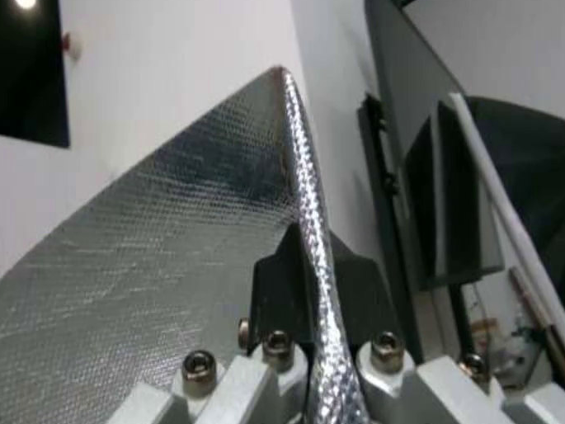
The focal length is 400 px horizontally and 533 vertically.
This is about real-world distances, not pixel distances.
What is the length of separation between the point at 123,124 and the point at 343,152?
89.9 centimetres

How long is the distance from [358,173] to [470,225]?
1.172ft

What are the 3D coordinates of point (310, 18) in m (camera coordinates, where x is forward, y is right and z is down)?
(1.126, 0.078, -0.401)

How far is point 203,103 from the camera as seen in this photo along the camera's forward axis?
49.06 inches

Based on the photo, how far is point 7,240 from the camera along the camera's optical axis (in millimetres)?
1361

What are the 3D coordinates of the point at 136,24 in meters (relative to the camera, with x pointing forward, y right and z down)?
(1.495, -0.541, -0.522)

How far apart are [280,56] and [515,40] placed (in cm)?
215.5

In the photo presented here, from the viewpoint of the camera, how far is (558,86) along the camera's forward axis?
7.915 ft

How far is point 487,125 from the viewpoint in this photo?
121.8 cm

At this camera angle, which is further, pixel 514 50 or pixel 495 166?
pixel 514 50

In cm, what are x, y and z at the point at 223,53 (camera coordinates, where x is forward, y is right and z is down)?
(118.7, -17.2, -34.9)

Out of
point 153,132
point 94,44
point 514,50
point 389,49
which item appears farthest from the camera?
point 514,50

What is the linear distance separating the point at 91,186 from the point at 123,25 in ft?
1.597

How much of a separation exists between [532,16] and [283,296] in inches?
117.81

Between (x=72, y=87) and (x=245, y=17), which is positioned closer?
(x=245, y=17)

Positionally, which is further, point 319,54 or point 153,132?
point 153,132

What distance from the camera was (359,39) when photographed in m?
1.378

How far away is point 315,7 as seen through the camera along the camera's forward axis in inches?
46.02

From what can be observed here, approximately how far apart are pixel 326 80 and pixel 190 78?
0.443 meters

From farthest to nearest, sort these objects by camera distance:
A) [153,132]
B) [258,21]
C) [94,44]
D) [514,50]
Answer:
[514,50] → [94,44] → [153,132] → [258,21]

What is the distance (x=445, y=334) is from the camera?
122.8 cm

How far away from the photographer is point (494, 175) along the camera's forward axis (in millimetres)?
1182

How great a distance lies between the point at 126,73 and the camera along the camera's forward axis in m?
1.531
